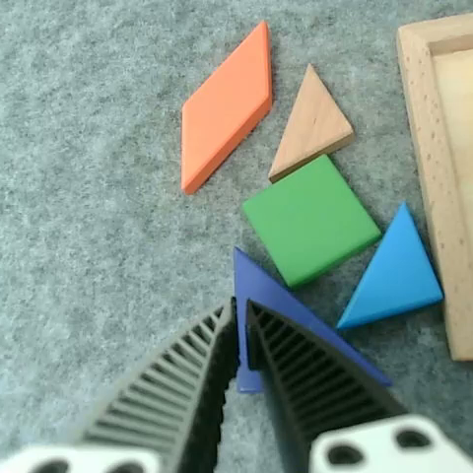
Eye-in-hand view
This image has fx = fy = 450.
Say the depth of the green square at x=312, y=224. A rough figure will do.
6 inches
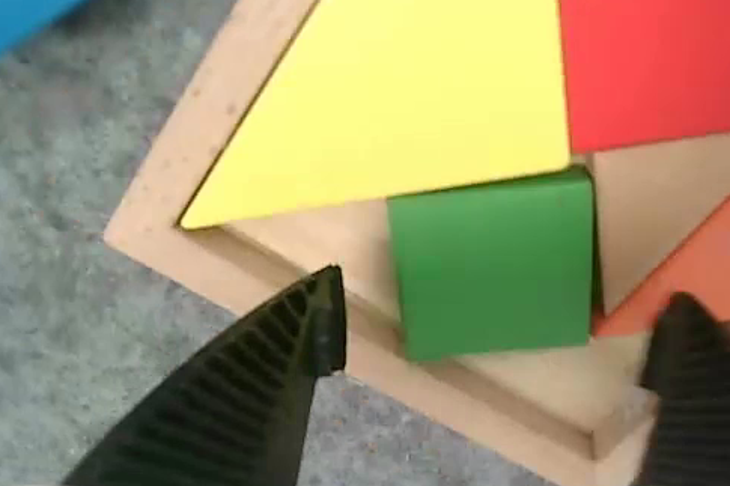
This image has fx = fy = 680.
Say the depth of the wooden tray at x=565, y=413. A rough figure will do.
7 inches
